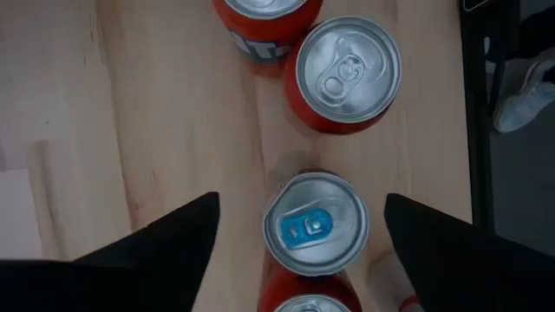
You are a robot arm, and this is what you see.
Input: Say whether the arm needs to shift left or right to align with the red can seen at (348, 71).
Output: right
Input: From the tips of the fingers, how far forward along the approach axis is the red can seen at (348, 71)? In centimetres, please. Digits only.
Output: 5.4
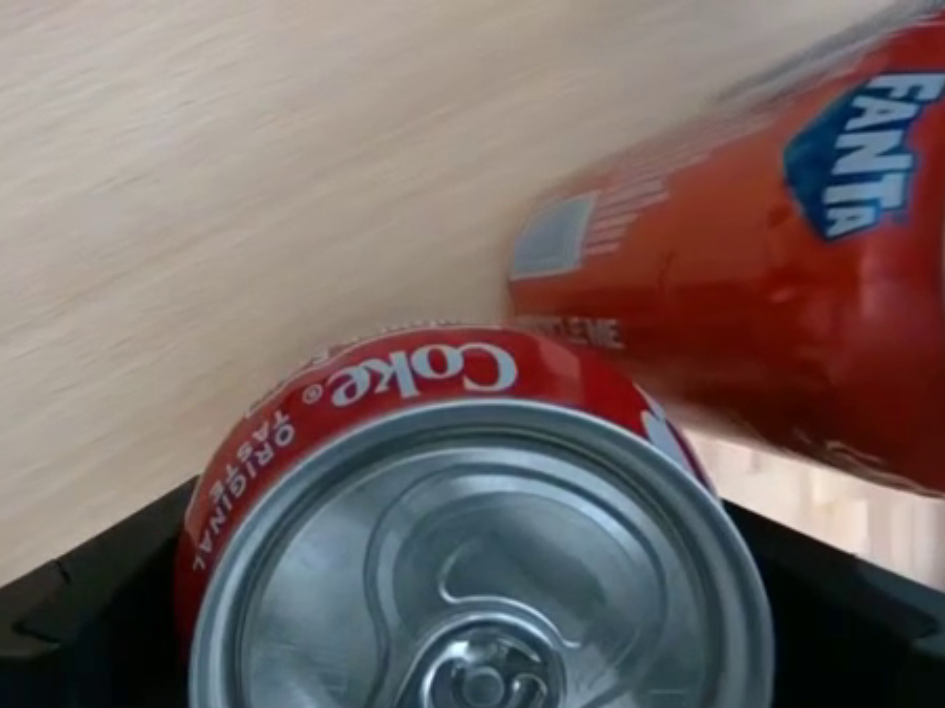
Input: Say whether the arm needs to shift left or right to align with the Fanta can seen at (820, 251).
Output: right
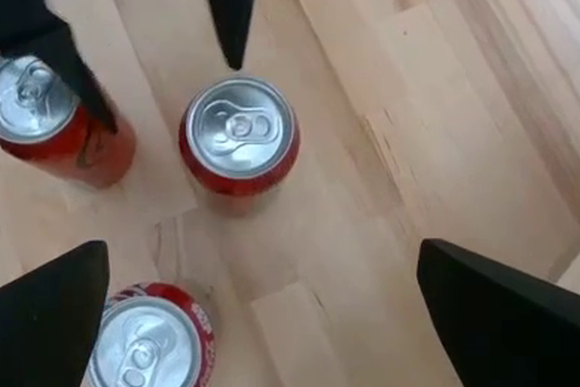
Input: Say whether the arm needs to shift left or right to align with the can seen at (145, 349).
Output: left
